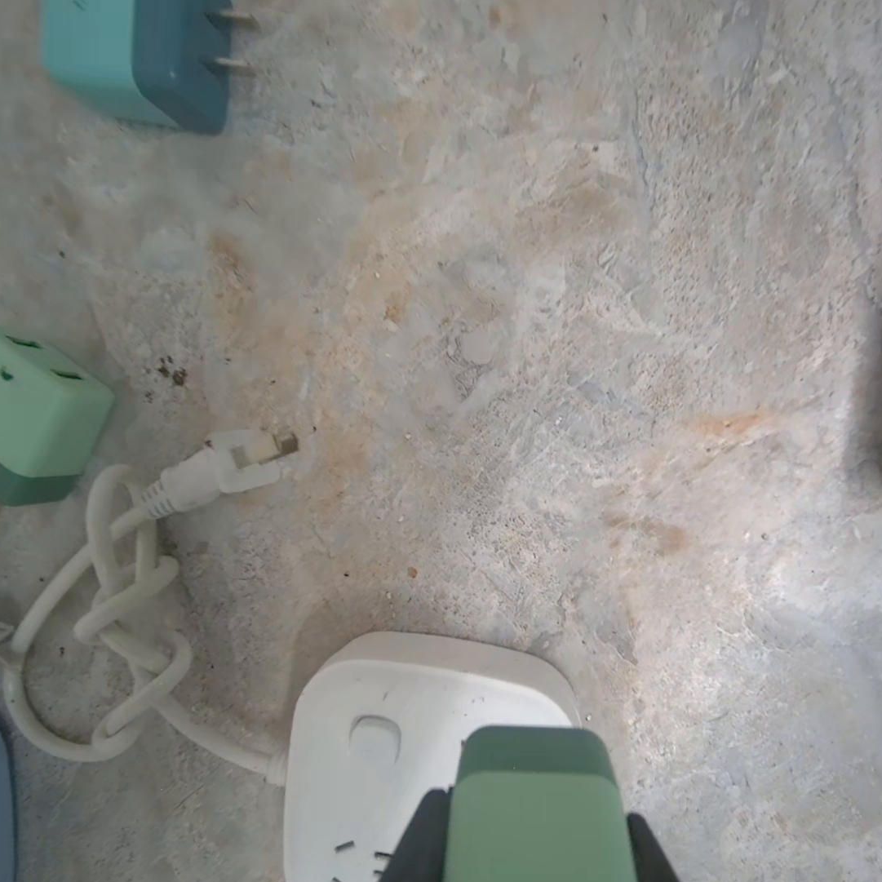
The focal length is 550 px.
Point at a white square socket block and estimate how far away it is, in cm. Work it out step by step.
Position in the image: (372, 791)
Edge pixels: (283, 847), (503, 648)
Size in the image = √((503 − 283)² + (847 − 648)²) = 297 px
Actual size ≈ 9.7 cm
Distance = focal length × actual size / size in the image = 550 × 9.7 / 297 = 18.0 cm
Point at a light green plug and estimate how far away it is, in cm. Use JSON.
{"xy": [13, 414], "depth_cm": 17.9}
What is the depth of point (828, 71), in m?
0.174
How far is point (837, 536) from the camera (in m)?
0.190
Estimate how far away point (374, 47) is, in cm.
18.2
